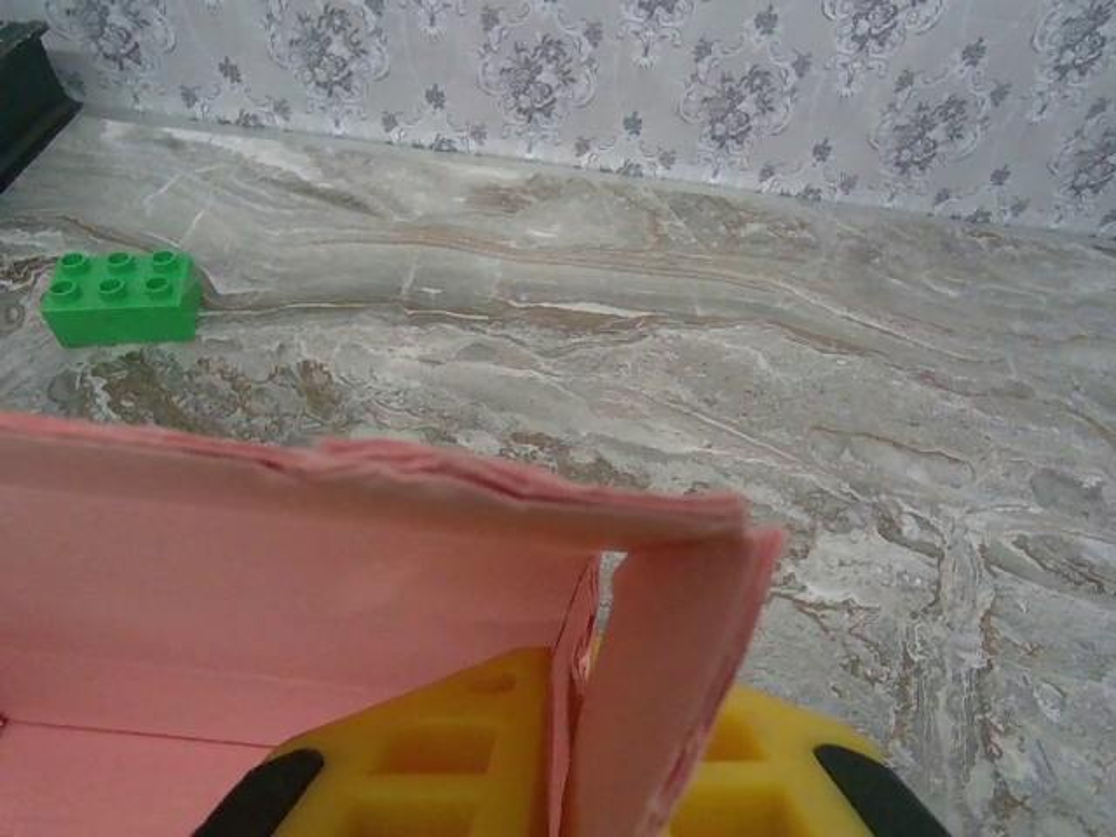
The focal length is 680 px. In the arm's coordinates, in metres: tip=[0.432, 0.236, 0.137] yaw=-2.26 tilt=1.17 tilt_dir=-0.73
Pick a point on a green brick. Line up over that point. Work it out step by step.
Green brick: at (122, 297)
Where the gripper would land: below the picture
Error right in the picture ≈ -0.160 m
Error up in the picture ≈ 0.172 m
Picture right, in the arm's axes = (cos(yaw), sin(yaw)) = (cos(-2.26), sin(-2.26)) = (-0.636, -0.772)
Picture up, in the arm's axes = (-sin(yaw), cos(yaw)) = (0.772, -0.636)
Move = error right × picture right + error up × picture up = -0.160 × (-0.636, -0.772) + 0.172 × (0.772, -0.636) = (0.235, 0.014) m
Target = tip + move = (0.432, 0.236) + (0.235, 0.014) = (0.667, 0.250) m
Distance to move = √(0.235² + 0.014²) = 0.235 m
Already lined up (within 0.02 m)? 0.235 ≥ 0.02, so no
